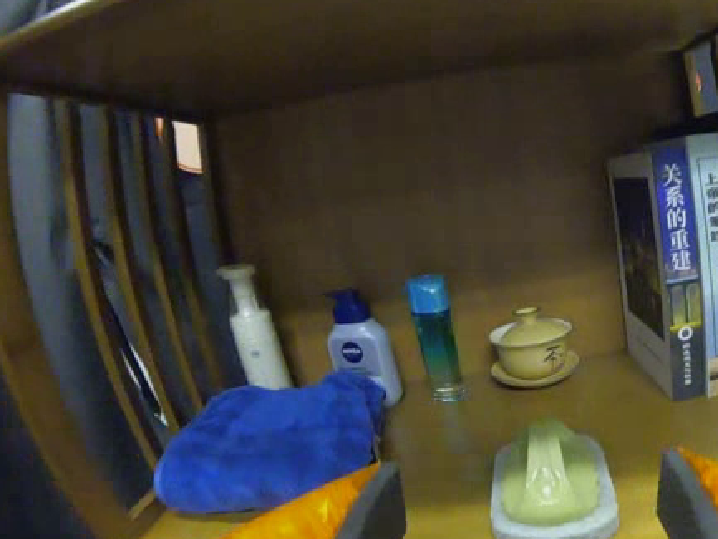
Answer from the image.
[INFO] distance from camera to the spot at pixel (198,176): 0.598 m
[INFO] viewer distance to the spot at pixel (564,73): 0.527 m
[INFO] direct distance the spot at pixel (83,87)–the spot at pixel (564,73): 0.484 m
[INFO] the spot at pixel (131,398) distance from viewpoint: 0.413 m
